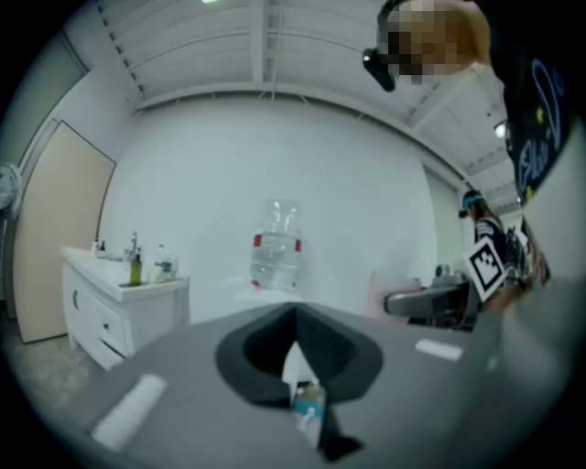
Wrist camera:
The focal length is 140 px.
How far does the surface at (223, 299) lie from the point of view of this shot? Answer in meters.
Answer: 0.748 meters.
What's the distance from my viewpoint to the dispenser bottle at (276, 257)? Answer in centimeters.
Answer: 60.8 centimeters.
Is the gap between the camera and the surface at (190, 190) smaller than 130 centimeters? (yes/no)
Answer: Yes.
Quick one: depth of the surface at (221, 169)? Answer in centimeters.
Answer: 92.5 centimeters.
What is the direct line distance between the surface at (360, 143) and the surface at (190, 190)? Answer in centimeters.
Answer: 166.6 centimeters.
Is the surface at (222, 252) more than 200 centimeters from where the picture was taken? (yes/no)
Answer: No.
